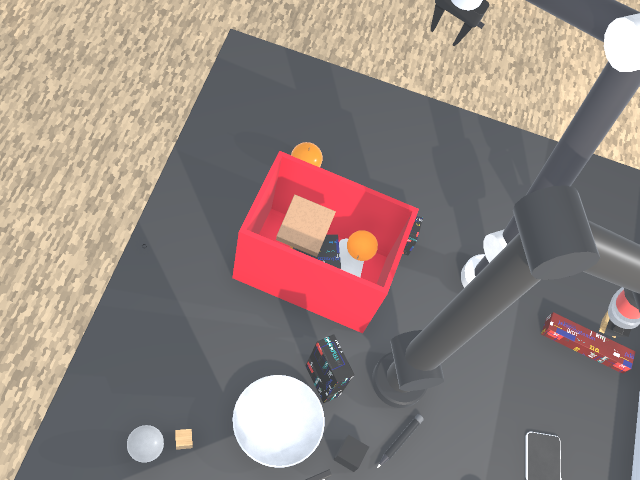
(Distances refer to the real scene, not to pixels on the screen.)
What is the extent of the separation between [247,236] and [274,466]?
17.05 inches

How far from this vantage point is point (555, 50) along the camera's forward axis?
3014 mm

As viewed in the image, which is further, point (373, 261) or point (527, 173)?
point (527, 173)

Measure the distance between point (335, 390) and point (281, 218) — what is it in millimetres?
428

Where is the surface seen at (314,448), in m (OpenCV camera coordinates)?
(-0.010, 0.397, 1.443)

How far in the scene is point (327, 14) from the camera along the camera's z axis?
2908 millimetres

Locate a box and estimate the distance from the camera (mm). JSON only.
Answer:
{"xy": [588, 343], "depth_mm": 1632}

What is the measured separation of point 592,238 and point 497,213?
85.8cm

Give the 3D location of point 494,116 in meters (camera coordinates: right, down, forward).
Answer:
(0.649, -0.459, 2.817)

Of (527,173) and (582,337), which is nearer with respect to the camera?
(582,337)

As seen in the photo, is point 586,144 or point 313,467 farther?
point 313,467

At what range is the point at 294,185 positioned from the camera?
5.173 feet

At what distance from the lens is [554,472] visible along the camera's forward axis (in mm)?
1525

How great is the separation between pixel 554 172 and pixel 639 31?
327 mm

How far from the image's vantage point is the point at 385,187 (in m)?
1.770

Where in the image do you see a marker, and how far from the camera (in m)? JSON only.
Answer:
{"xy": [401, 439], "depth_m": 1.497}

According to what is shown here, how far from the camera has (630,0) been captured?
321.2 cm

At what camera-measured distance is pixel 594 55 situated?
303.6 centimetres

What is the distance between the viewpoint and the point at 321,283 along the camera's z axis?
1.471 meters
